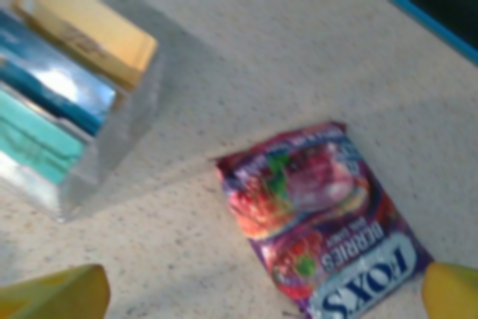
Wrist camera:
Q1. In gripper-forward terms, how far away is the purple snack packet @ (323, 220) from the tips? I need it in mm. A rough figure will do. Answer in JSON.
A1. {"result_mm": 106}

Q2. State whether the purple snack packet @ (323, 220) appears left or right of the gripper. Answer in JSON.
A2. {"result": "right"}

